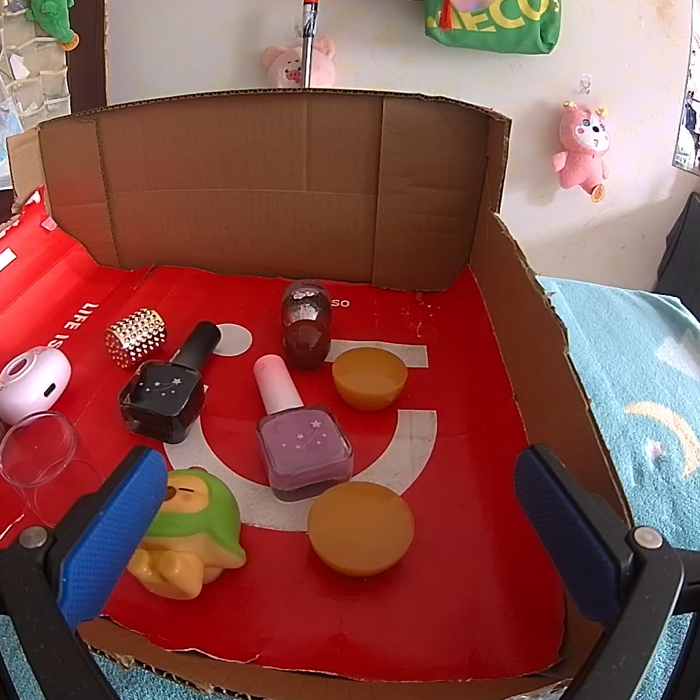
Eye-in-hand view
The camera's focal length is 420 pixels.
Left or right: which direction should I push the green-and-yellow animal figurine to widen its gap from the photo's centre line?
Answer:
left
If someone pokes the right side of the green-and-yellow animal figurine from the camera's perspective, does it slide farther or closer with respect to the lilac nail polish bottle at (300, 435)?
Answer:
farther
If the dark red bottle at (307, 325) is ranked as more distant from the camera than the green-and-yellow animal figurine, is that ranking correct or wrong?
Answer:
correct
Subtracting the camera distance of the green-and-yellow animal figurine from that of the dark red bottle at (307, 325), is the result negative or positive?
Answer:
positive
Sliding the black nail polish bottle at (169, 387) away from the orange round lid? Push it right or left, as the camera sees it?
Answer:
left
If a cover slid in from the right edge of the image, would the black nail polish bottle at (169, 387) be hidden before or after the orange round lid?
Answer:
after
